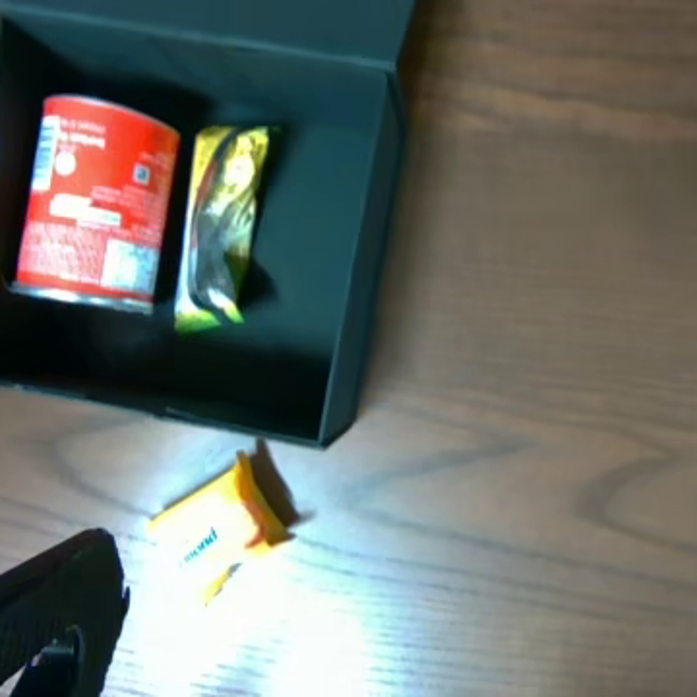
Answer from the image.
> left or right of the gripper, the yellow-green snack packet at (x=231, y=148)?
Left.
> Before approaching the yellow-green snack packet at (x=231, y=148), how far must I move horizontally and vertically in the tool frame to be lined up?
The sideways and vertical offset from the gripper's axis to the yellow-green snack packet at (x=231, y=148) is 100 mm to the left and 28 mm up.
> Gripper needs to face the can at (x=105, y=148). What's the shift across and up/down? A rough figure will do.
Correction is 156 mm to the left and 32 mm up.
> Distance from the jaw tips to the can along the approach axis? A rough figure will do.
It's 251 mm.
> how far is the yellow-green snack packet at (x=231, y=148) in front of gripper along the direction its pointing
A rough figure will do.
The yellow-green snack packet at (x=231, y=148): 275 mm.
